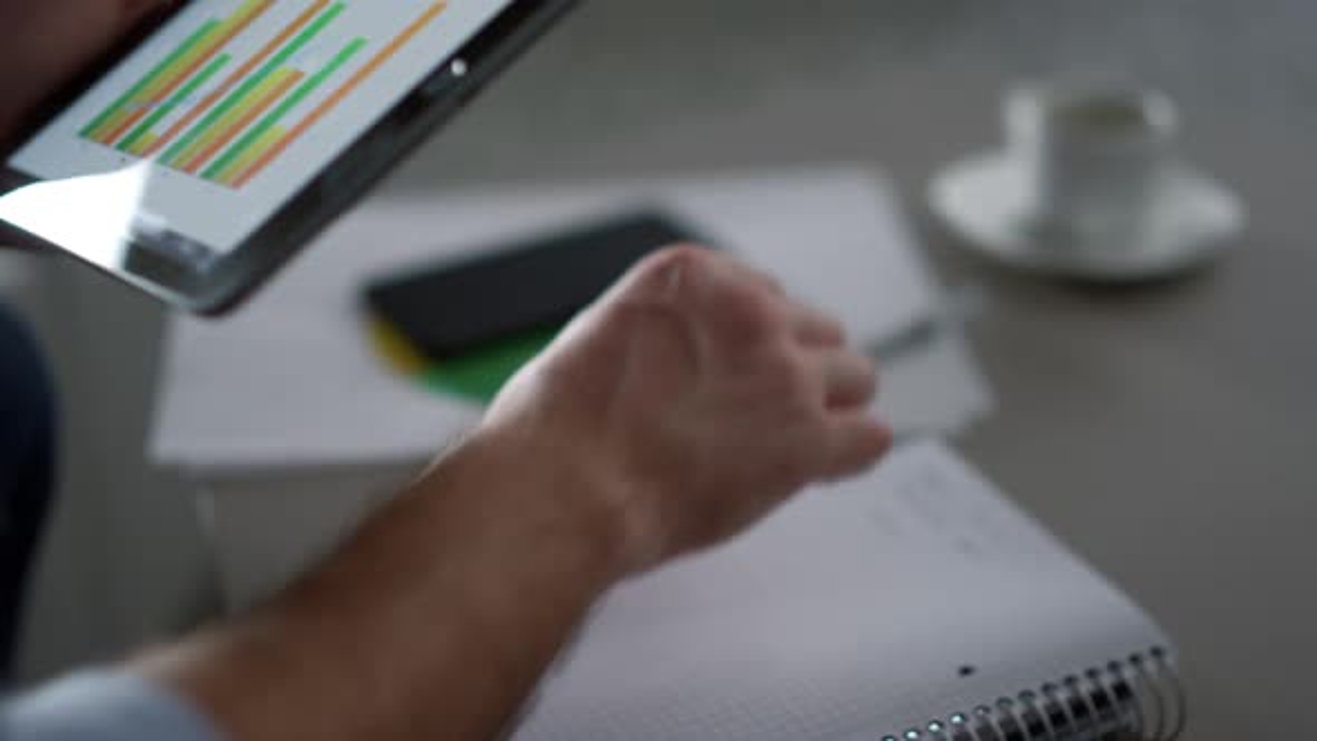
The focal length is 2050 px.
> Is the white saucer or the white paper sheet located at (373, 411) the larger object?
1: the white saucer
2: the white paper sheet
2
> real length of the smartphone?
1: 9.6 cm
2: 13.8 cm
2
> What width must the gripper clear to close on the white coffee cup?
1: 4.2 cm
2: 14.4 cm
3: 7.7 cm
3
